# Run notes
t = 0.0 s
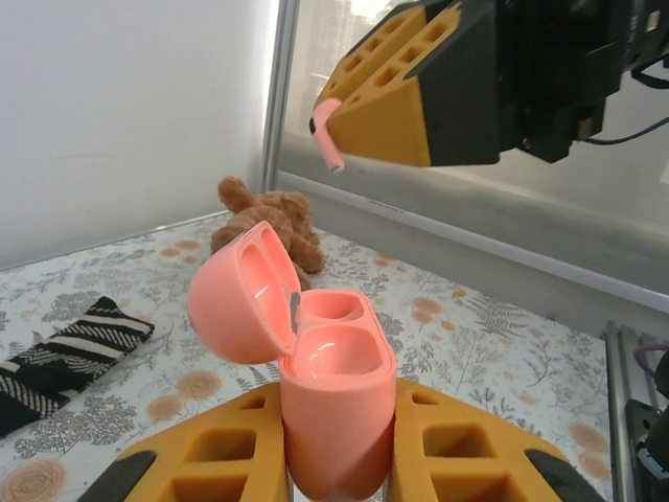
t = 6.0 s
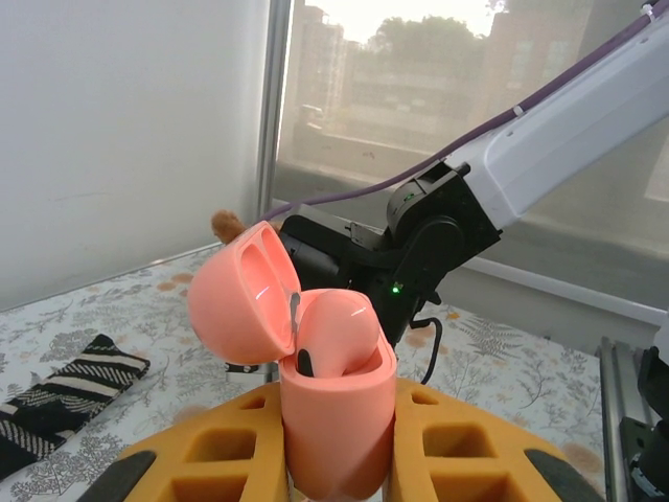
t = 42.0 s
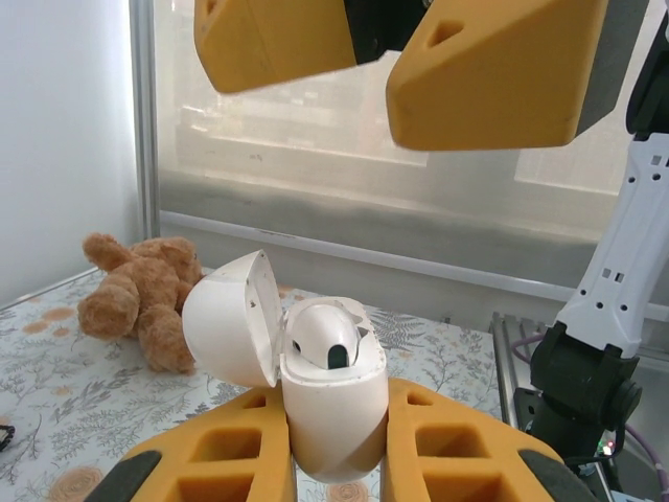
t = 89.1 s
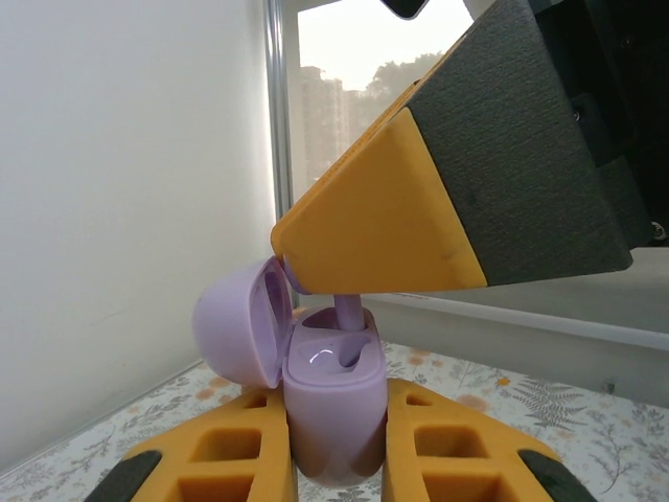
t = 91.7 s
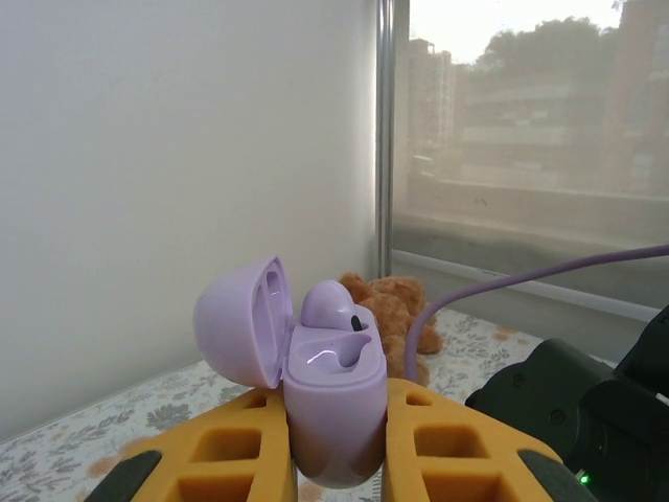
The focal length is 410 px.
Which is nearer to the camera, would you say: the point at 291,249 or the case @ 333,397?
case @ 333,397
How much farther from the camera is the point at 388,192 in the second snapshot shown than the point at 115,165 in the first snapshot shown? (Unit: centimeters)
20.6
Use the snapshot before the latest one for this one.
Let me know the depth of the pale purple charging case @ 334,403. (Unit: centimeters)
7.2
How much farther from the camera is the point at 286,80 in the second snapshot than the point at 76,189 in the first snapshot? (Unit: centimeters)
30.2
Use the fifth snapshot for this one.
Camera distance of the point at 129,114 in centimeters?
60.6
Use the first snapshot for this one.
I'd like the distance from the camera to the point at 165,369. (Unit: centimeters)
41.7
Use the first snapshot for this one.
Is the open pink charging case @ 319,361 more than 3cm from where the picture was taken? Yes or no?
Yes
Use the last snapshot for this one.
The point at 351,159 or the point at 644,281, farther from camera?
point at 351,159
